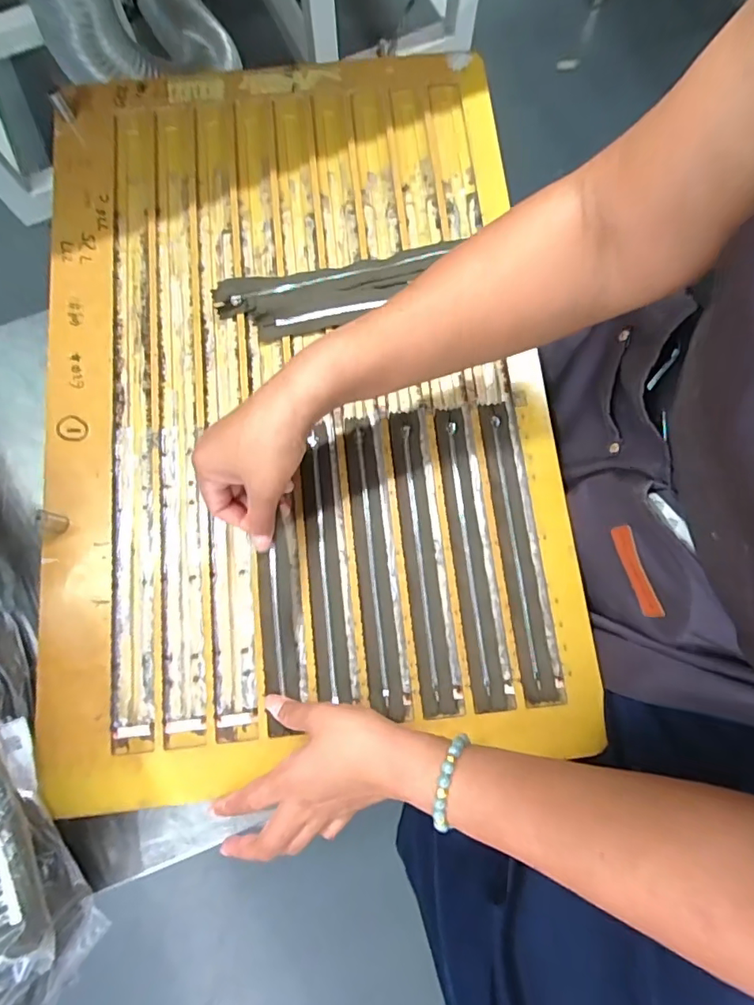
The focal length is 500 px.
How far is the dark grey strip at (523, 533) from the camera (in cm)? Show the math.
Opposite edges: (492, 405), (546, 704)
Real size ≈ 26.1 cm
Size in pixels = √((546 − 492)² + (704 − 405)²) = 304 px
Depth = focal length × real size ÷ size in pixels = 500 × 26.1 ÷ 304 = 42.9 cm
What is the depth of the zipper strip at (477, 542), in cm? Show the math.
Opposite edges: (452, 410), (496, 712)
Real size ≈ 26.3 cm
Size in pixels = √((496 − 452)² + (712 − 410)²) = 305 px
Depth = focal length × real size ÷ size in pixels = 500 × 26.3 ÷ 305 = 43.1 cm
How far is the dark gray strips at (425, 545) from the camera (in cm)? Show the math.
Opposite edges: (406, 413), (444, 718)
Real size ≈ 26.3 cm
Size in pixels = √((444 − 406)² + (718 − 413)²) = 307 px
Depth = focal length × real size ÷ size in pixels = 500 × 26.3 ÷ 307 = 42.8 cm
